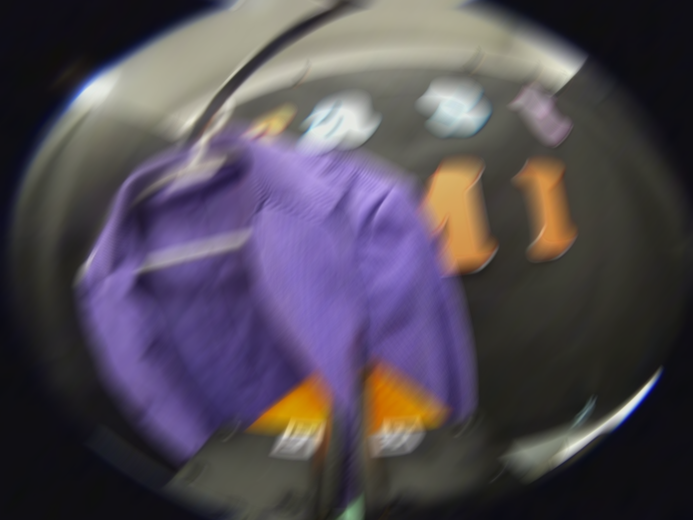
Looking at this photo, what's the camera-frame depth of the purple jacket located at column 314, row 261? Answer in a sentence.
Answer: The distance between the camera and the purple jacket located at column 314, row 261 comes out to 128 millimeters.
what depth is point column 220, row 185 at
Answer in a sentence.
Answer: The depth of point column 220, row 185 is 194 millimeters.
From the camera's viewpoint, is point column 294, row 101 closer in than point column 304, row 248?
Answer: No.
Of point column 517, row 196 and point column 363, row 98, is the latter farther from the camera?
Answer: Yes.
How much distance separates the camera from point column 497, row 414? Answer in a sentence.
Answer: The z-distance from the camera to point column 497, row 414 is 498 millimeters.
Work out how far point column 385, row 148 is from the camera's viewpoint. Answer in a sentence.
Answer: Seen from the camera, point column 385, row 148 lies at a depth of 611 millimeters.
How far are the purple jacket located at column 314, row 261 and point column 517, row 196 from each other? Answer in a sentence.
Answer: The real-world distance between the purple jacket located at column 314, row 261 and point column 517, row 196 is approximately 680 millimeters.
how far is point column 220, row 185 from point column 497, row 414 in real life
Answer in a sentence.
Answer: The Euclidean distance from point column 497, row 414 to point column 220, row 185 measures 997 millimeters.
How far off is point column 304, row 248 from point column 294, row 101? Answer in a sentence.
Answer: The real-world distance between point column 294, row 101 and point column 304, row 248 is approximately 926 millimeters.
